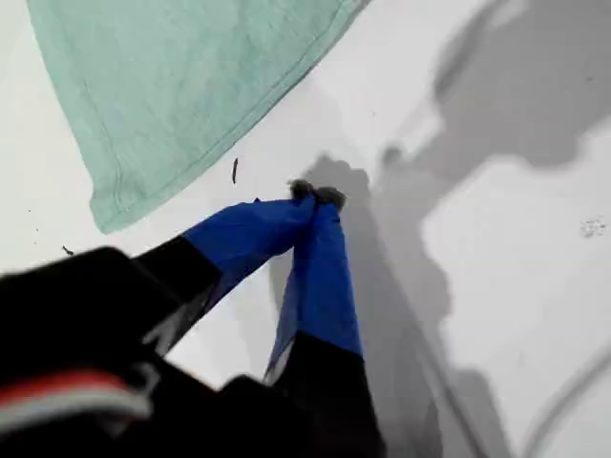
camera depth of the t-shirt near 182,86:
22.1 centimeters.
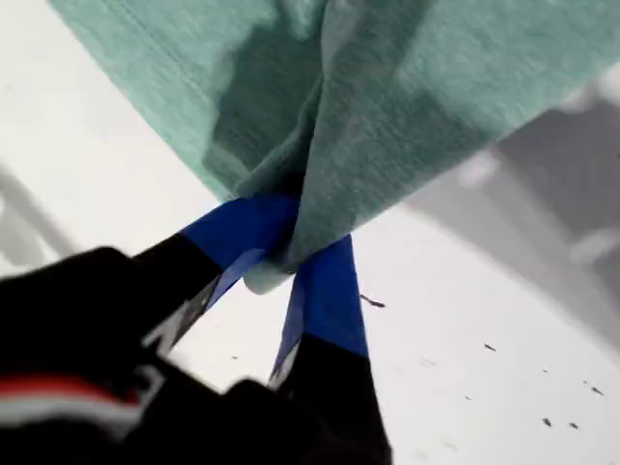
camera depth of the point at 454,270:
15.6 centimeters.
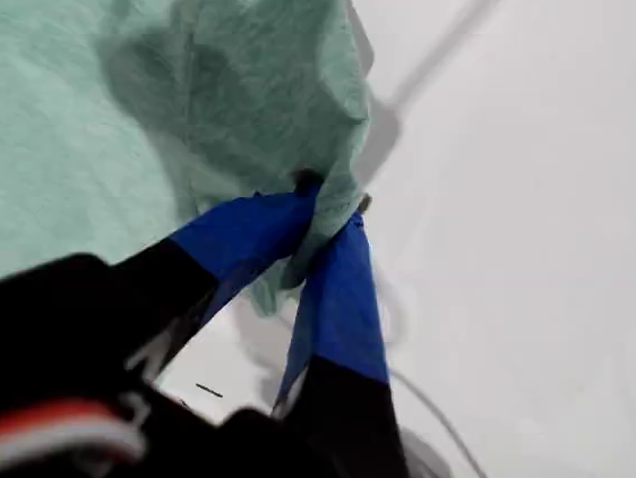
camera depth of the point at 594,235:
20.3 centimeters.
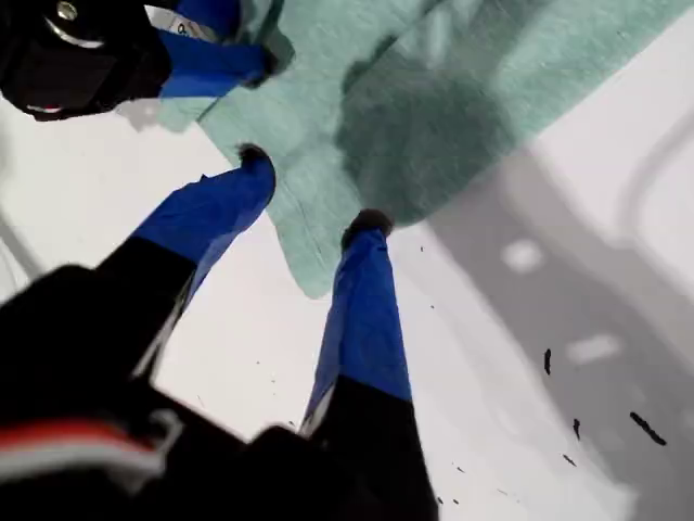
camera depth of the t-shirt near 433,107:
19.4 centimeters.
